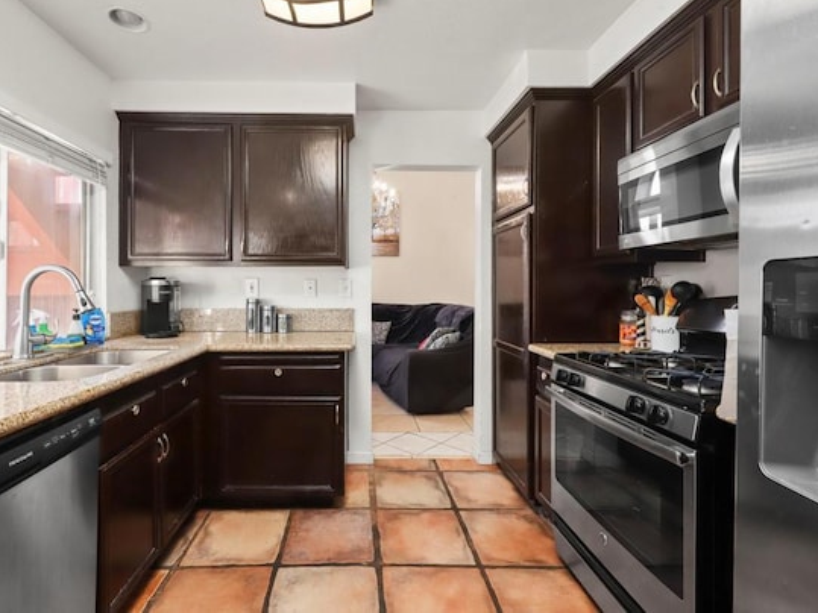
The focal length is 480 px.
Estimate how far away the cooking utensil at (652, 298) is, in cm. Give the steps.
Opposite edges: (640, 286), (662, 313)
True span ≈ 16.0 cm
Span in the image = √((662 - 640)² + (313 - 286)²) = 35 px
Depth = focal length · true span / span in the image = 480 · 16.0 / 35 = 219.4 cm
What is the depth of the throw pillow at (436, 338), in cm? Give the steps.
Opposite edges: (421, 342), (459, 338)
True span ≈ 36.6 cm
Span in the image = √((459 - 421)² + (342 - 338)²) = 38 px
Depth = focal length · true span / span in the image = 480 · 36.6 / 38 = 462.3 cm
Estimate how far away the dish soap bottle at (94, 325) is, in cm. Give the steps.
Opposite edges: (93, 307), (92, 344)
True span ≈ 18.0 cm
Span in the image = √((93 - 92)² + (344 - 307)²) = 37 px
Depth = focal length · true span / span in the image = 480 · 18.0 / 37 = 233.5 cm
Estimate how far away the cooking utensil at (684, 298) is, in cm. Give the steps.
Opposite edges: (666, 313), (699, 285)
True span ≈ 18.7 cm
Span in the image = √((699 - 666)² + (313 - 285)²) = 43 px
Depth = focal length · true span / span in the image = 480 · 18.7 / 43 = 208.7 cm
